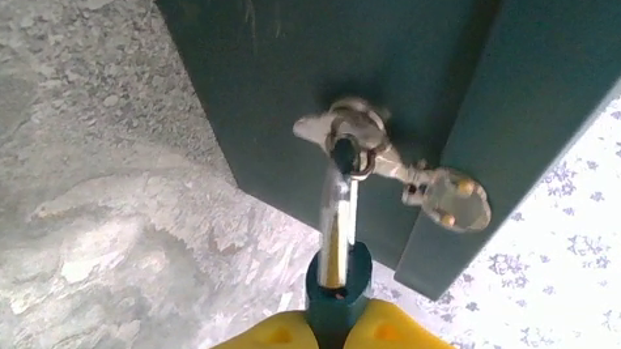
claw tip to the tiny teal padlock located at column 335, row 296 distance	15 millimetres.
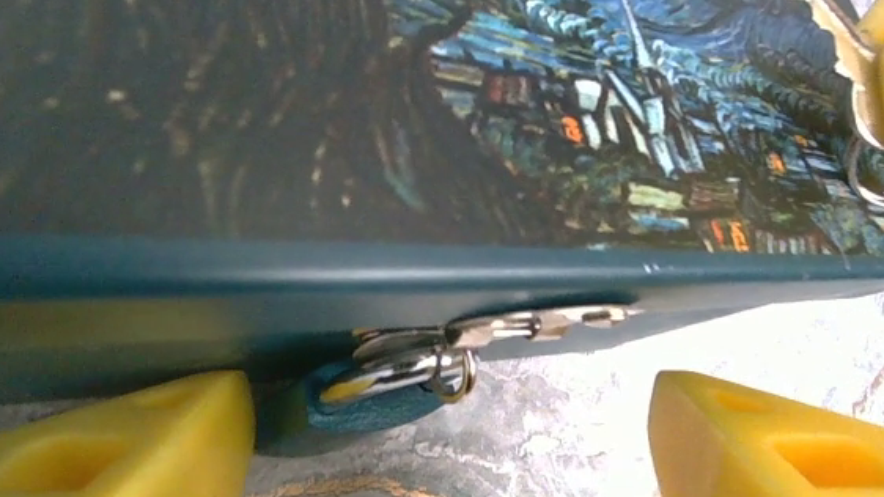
claw tip to the padlock located at column 389, row 381 distance	17 millimetres.
